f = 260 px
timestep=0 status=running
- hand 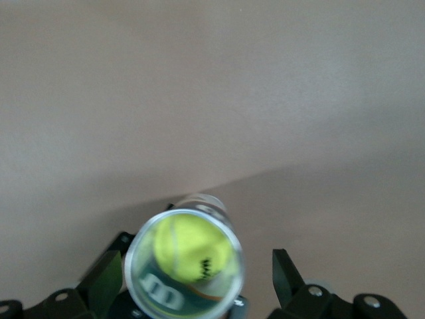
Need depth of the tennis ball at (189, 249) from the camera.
Close to 19.9cm.
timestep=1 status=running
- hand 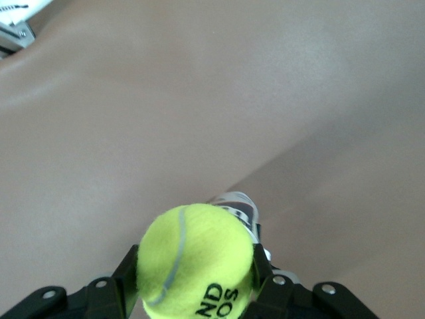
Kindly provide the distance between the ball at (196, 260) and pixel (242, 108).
Around 32.6cm.
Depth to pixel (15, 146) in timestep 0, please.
Around 35.3cm.
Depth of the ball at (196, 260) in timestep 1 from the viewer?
11.8cm.
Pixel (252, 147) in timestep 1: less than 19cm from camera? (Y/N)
N
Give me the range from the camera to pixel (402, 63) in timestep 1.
39.3cm or so.
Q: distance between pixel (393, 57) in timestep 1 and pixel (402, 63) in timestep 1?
It's about 1.7cm.
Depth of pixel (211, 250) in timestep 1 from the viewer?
About 12.0cm from the camera.
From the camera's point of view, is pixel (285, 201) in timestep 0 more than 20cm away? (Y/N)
Y
